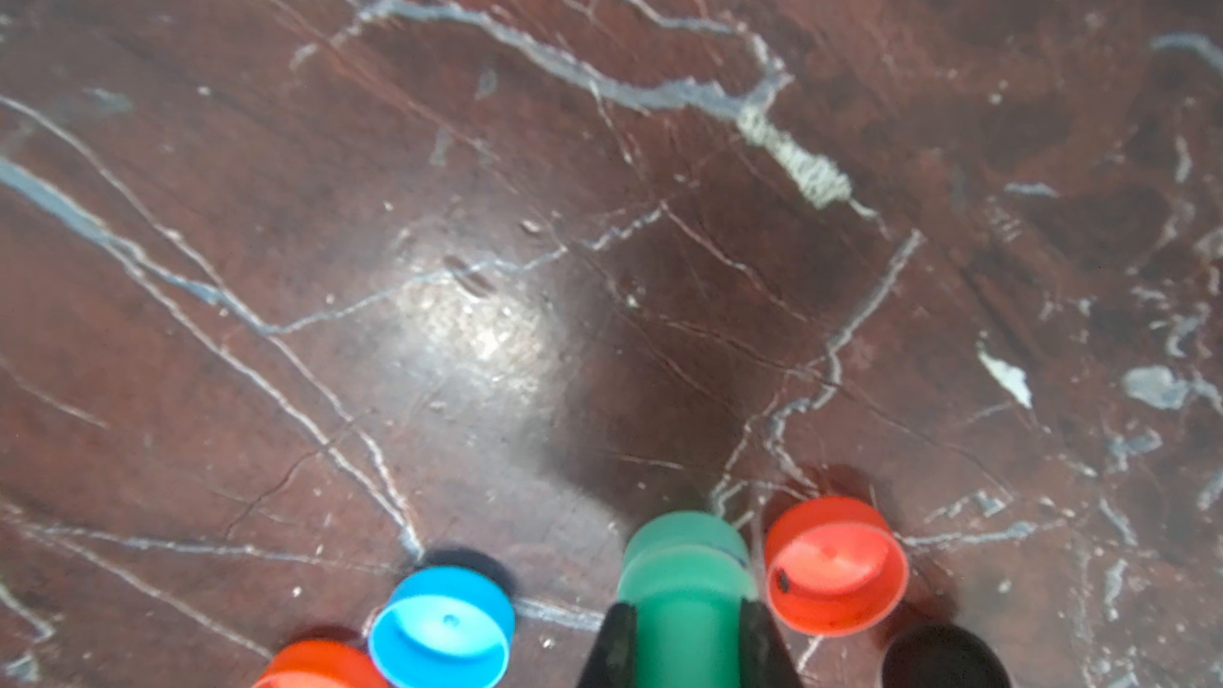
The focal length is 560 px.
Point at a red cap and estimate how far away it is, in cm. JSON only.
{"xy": [831, 554], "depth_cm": 11.0}
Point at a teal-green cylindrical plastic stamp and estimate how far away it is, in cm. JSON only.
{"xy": [689, 584], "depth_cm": 9.4}
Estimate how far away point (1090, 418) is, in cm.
10.2
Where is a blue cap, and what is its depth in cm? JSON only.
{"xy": [442, 633], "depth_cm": 11.6}
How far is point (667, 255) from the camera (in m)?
0.089
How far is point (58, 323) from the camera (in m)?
0.091
